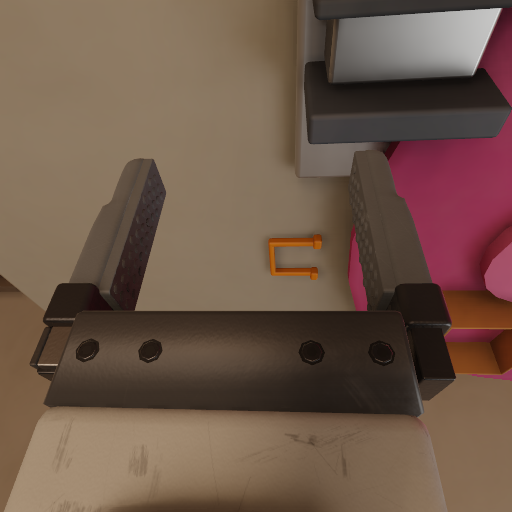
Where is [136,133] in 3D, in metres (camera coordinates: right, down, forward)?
(-0.106, -0.109, 0.310)

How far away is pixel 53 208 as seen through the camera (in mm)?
394

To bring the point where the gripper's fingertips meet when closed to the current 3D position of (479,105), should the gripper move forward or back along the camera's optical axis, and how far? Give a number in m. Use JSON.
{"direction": "forward", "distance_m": 0.064}

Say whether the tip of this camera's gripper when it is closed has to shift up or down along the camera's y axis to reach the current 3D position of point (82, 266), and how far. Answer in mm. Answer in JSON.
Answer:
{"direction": "down", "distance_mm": 33}

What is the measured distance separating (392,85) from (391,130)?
3.1 cm

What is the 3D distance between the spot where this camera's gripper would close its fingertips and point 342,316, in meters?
0.073

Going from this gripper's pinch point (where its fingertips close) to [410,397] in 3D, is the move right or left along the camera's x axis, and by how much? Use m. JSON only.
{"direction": "right", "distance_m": 0.028}

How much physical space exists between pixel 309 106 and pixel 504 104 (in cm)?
10.5

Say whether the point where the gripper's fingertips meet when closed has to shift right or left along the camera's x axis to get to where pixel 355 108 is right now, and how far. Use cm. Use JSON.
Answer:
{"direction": "right", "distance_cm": 5.7}

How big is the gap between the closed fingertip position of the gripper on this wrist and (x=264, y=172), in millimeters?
219

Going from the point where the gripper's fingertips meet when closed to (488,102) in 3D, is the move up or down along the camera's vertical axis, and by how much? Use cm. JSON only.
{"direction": "up", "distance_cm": 5.4}

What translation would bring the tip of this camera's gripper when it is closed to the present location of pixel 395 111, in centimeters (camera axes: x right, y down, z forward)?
(7.8, -5.0, 6.7)

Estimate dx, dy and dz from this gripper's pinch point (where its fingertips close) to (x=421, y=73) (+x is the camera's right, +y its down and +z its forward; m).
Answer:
(0.097, -0.076, 0.076)

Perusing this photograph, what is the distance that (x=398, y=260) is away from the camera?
88mm

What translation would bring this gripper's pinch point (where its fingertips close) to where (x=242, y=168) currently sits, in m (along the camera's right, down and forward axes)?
(-0.012, -0.054, 0.210)

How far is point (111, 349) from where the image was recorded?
0.070m

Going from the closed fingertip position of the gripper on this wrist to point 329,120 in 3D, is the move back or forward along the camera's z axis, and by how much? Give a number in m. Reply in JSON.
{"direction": "forward", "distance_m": 0.071}

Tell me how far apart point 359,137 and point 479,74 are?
83 millimetres

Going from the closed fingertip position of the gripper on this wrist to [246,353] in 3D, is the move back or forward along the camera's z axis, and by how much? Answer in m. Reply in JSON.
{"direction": "back", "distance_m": 0.060}

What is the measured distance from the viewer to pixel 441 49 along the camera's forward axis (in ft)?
0.631
